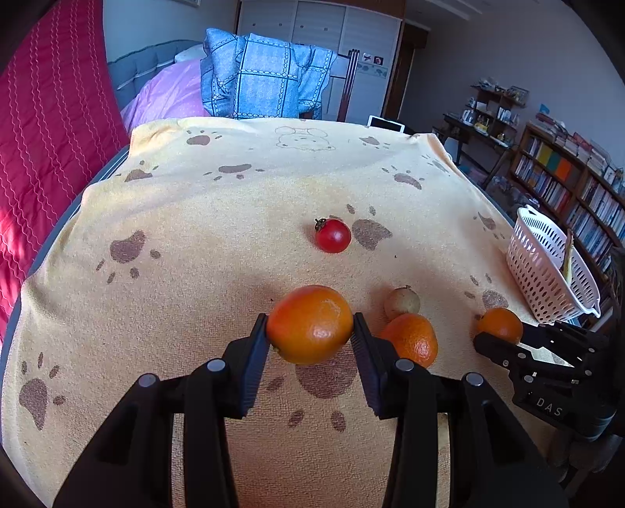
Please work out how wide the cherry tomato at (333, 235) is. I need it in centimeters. Approximately 3.0 centimeters.
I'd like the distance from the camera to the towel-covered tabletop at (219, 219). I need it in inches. Close to 8.1 inches.
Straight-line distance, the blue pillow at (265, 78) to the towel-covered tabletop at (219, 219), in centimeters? The distance is about 51.2 centimeters.
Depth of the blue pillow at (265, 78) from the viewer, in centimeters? I'd say 48.7 centimeters.
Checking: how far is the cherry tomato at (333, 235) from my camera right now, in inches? It's about 7.6 inches away.
